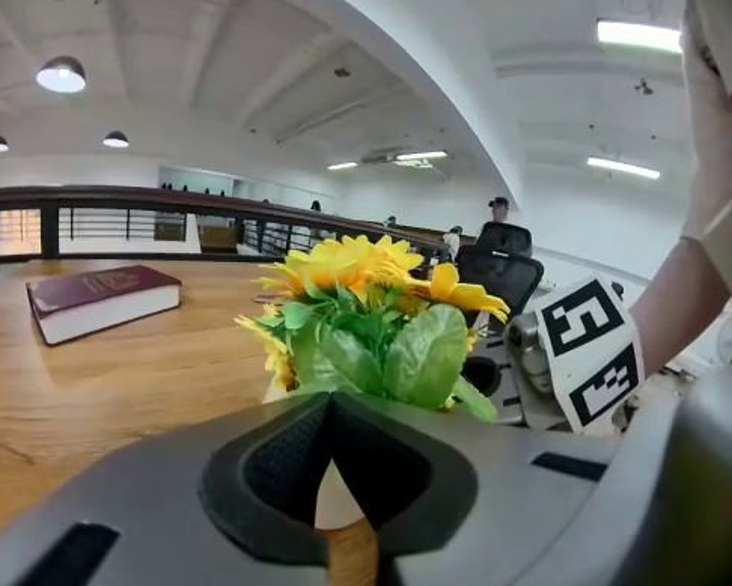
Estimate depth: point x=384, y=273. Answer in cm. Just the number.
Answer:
13.0
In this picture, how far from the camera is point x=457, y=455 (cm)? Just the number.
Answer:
5.5
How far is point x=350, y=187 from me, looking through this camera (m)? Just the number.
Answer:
5.561
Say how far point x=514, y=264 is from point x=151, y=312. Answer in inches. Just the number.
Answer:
60.7
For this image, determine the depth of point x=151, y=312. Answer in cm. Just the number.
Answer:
25.2
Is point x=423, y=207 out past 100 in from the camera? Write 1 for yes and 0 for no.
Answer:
1
